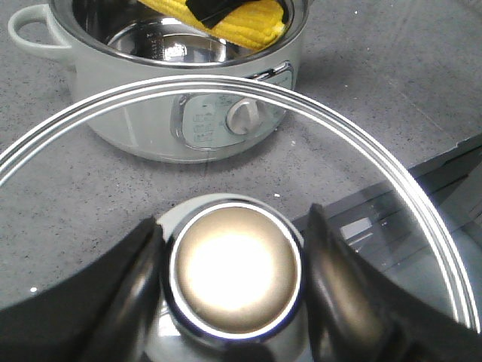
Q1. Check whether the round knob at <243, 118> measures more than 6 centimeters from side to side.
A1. no

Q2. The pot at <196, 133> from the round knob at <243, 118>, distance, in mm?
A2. 43

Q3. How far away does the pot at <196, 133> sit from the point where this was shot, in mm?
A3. 323

